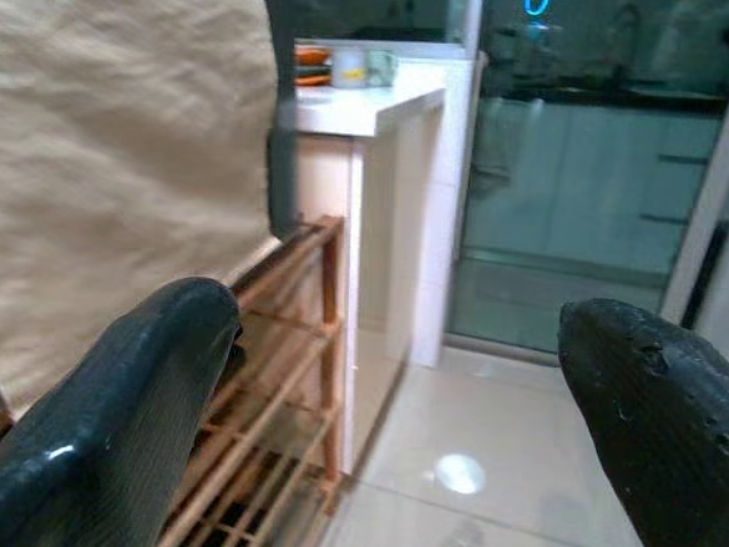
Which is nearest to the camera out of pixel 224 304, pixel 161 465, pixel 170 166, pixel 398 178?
pixel 161 465

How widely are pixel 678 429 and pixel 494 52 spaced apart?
130.5 centimetres

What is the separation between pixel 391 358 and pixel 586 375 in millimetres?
1042

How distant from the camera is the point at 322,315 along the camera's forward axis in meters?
0.831

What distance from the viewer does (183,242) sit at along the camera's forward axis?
433 millimetres

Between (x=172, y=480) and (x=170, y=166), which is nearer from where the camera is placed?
(x=172, y=480)

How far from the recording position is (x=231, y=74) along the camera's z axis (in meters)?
0.452

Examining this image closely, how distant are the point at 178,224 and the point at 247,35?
0.633 ft

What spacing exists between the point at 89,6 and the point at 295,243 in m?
0.407

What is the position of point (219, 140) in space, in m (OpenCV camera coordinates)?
(-0.132, -0.122, 0.455)

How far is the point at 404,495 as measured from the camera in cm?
104.2

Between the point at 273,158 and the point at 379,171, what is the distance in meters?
0.281

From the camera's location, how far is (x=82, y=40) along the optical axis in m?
0.309

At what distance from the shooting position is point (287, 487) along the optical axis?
0.798 metres

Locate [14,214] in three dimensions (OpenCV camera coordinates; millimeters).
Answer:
(-208, -35, 294)

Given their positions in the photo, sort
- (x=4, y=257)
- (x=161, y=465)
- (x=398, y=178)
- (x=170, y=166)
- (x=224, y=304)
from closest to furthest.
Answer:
1. (x=161, y=465)
2. (x=224, y=304)
3. (x=4, y=257)
4. (x=170, y=166)
5. (x=398, y=178)

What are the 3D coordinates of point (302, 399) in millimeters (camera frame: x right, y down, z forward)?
(-108, 216, 872)

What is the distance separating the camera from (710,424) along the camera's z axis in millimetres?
63

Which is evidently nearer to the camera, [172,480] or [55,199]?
[172,480]

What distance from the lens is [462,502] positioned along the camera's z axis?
1031 mm

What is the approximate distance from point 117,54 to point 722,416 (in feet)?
1.251

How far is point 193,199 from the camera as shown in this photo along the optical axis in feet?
1.435

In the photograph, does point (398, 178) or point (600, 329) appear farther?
point (398, 178)
